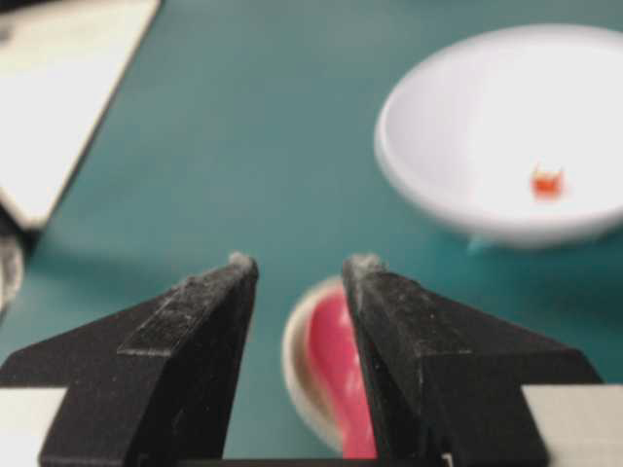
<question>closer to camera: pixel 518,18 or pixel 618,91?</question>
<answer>Pixel 618,91</answer>
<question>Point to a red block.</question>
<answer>547,182</answer>
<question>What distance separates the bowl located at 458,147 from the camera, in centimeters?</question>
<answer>About 38.2 centimetres</answer>
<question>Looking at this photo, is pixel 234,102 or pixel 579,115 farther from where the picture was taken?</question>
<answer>Pixel 234,102</answer>
